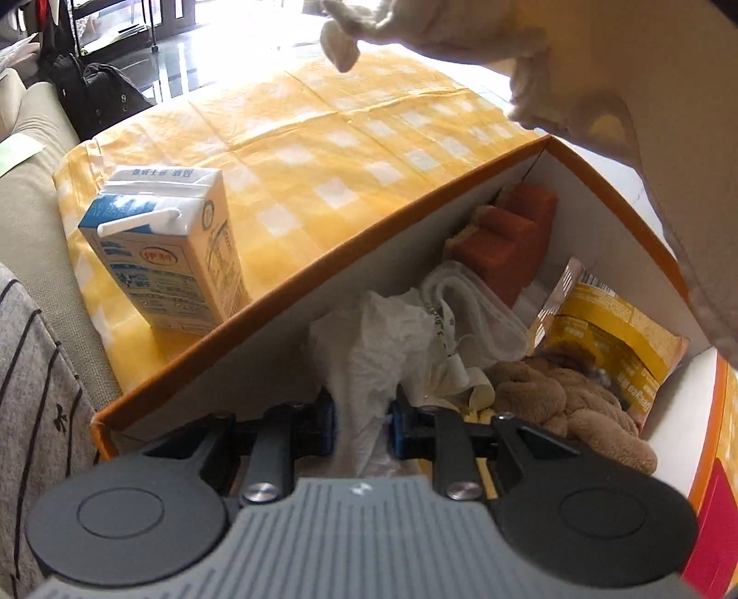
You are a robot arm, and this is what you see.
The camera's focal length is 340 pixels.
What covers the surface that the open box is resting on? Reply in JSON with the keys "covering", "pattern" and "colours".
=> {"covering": "tablecloth", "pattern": "checked", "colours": ["yellow", "white"]}
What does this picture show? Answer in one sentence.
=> A black and grey gripper holds something white and crumpled over an open box of assorted items, with a drink carton standing beside the box.
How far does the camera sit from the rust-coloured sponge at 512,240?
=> About 17.4 centimeters from the camera.
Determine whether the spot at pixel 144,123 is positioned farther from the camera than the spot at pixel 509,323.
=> yep
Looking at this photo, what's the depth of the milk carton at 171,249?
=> I'd say 11.8 centimeters.
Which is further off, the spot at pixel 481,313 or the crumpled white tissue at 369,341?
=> I'd go with the spot at pixel 481,313.
